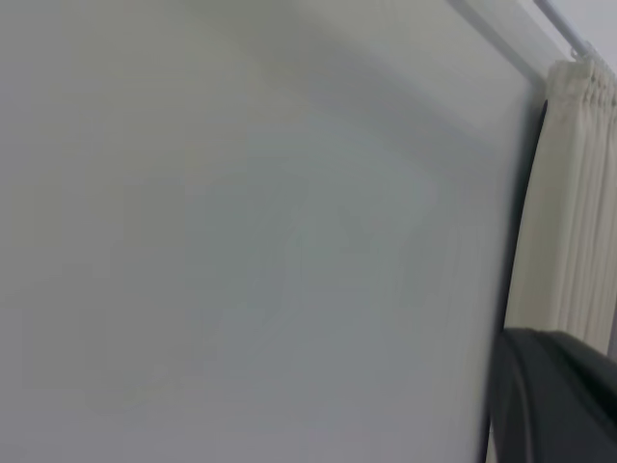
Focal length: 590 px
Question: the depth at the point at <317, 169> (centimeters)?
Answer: I'd say 79.5 cm.

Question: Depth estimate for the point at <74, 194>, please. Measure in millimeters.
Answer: The point at <74, 194> sits about 570 mm away.

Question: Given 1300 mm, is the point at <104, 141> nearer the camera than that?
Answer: Yes.

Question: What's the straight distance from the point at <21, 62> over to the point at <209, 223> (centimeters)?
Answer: Somewhere around 24.1 cm.

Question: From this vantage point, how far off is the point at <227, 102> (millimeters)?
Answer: It's roughly 682 mm from the lens.

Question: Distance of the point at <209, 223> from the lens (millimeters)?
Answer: That's 665 mm.

